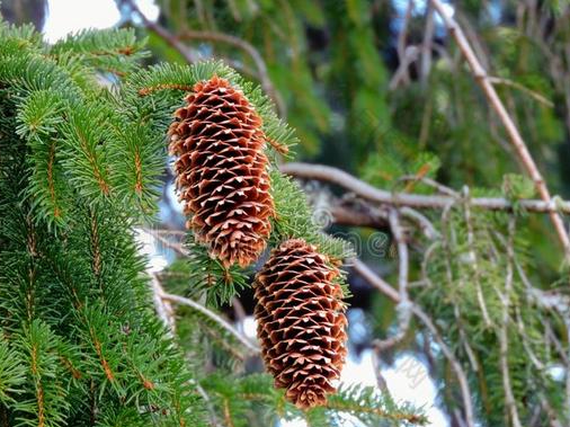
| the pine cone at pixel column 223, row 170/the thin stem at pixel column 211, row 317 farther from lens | the thin stem |
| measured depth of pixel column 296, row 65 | 1674mm |
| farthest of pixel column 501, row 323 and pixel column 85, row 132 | pixel column 501, row 323 |
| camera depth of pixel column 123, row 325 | 909mm |
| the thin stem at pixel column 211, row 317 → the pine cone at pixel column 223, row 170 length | 322mm |
